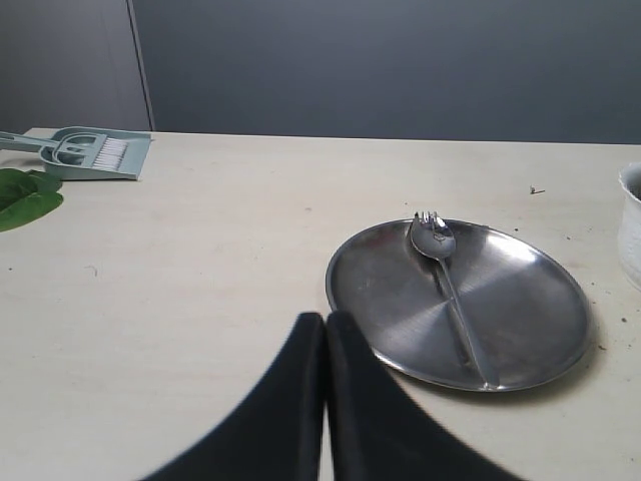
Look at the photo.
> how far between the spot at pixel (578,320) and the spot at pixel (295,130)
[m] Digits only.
0.768
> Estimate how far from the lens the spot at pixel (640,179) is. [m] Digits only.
0.449
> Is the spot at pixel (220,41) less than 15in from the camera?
no
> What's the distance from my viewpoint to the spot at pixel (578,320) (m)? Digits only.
0.373
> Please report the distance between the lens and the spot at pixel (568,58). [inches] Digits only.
37.4
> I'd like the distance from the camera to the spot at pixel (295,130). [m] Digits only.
1.052
